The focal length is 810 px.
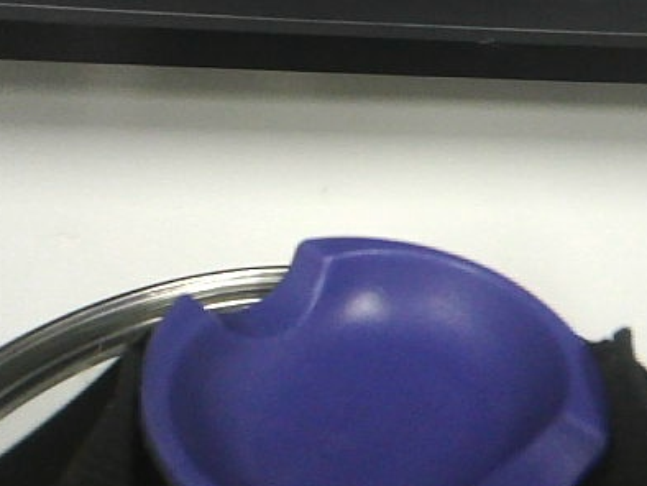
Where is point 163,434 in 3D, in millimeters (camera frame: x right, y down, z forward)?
(-18, 22, 97)

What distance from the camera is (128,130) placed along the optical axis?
15.79 inches

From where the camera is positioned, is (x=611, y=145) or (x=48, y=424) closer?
(x=48, y=424)

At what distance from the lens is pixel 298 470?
0.11 metres

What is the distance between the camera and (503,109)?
0.41 metres

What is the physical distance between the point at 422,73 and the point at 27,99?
0.627 ft

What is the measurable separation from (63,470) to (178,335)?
3.4 cm

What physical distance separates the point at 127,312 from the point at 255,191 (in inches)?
9.50

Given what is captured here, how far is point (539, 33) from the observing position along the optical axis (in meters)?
0.32

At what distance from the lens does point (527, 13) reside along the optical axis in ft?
1.07

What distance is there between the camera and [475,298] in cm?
12.5

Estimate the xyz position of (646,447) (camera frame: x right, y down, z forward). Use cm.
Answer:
(3.6, 2.3, 9.2)

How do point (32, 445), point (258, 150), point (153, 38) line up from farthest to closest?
point (258, 150) → point (153, 38) → point (32, 445)

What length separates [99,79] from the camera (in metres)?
0.39

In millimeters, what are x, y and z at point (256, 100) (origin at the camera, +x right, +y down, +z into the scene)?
(-33, -70, 399)

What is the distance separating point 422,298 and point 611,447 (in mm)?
36

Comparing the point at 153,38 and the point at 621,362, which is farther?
the point at 153,38

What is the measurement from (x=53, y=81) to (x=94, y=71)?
0.02 meters

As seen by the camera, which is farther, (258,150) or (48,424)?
(258,150)

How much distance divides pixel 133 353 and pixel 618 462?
0.06m

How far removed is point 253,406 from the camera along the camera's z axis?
112 mm

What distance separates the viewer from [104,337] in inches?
6.87

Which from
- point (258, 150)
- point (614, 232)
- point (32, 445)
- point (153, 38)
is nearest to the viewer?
point (32, 445)
